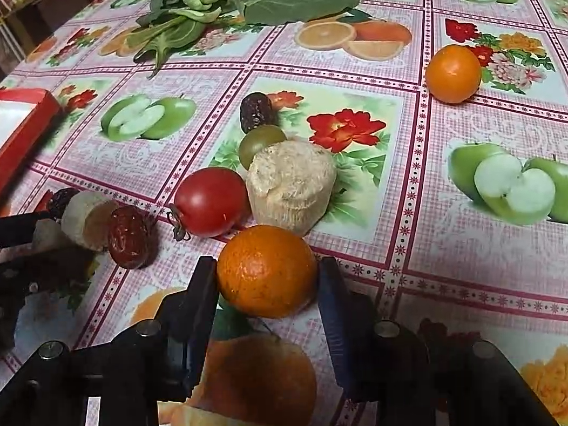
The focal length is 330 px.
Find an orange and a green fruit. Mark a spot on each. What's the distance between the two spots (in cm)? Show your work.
Orange: pixel (267, 271), depth ≈ 9.8 cm
Green fruit: pixel (262, 143), depth ≈ 15.4 cm
Difference across the image ≈ 4.5 cm
Depth difference = 15.4 - 9.8 = 5.6 cm
Total distance = √(difference across the image² + depth difference²) = √(4.5² + 5.6²) = 7.2 cm
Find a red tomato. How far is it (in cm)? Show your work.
Position in the image: (212, 201)
Edge pixels: (201, 169), (214, 237)
Size in the image = √((214 - 201)² + (237 - 169)²) = 69 px
Actual size ≈ 3.0 cm
Depth = focal length × actual size / size in the image = 330 × 3.0 / 69 = 14.3 cm
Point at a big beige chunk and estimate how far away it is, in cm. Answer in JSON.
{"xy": [291, 183], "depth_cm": 12.8}
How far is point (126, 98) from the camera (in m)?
0.246
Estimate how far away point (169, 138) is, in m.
0.201
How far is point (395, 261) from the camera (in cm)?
12.6
